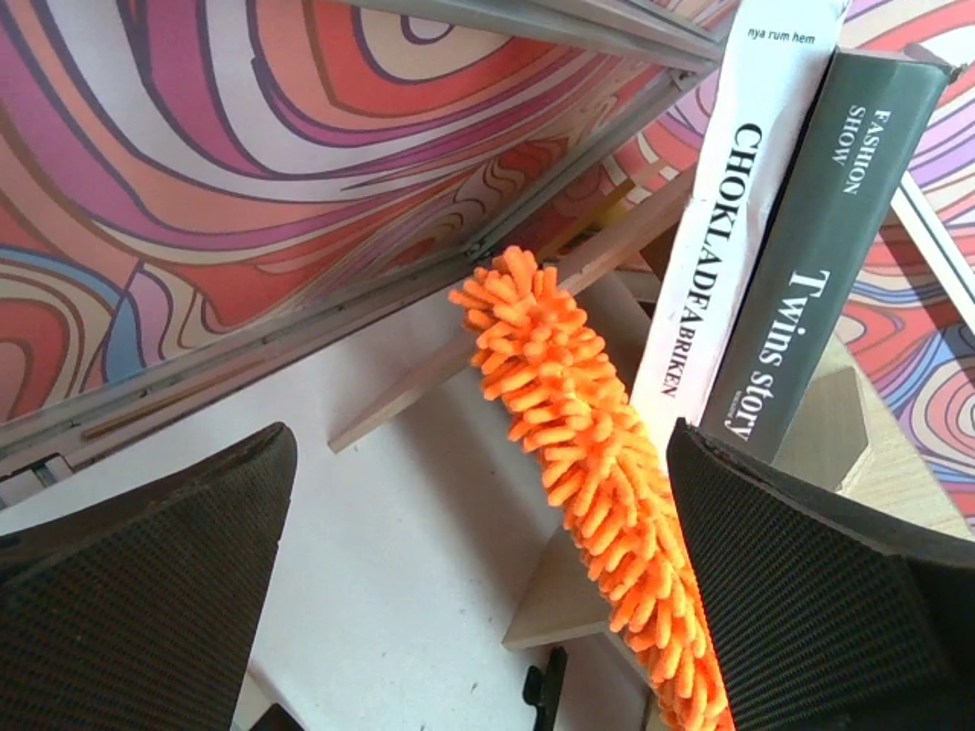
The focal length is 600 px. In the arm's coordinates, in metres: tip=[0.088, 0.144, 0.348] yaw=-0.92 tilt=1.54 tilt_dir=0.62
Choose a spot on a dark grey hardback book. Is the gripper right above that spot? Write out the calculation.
Dark grey hardback book: pixel (875, 105)
Going straight down, the gripper lands at: (92, 654)
Offset right in the picture ≈ 0.098 m
Offset up in the picture ≈ 0.130 m
Picture right, in the arm's axes = (cos(yaw), sin(yaw)) = (cos(-0.92), sin(-0.92)) = (0.606, -0.796)
Picture up, in the arm's axes = (-sin(yaw), cos(yaw)) = (0.796, 0.606)
Move = offset right × picture right + offset up × picture up = 0.098 × (0.606, -0.796) + 0.130 × (0.796, 0.606) = (0.163, 0.001) m
Goal = tip + move = (0.088, 0.144) + (0.163, 0.001) = (0.251, 0.145) m
Length of the move = √(0.163² + 0.001²) = 0.163 m
Lined up (within 0.02 m)? 0.163 ≥ 0.02, so no
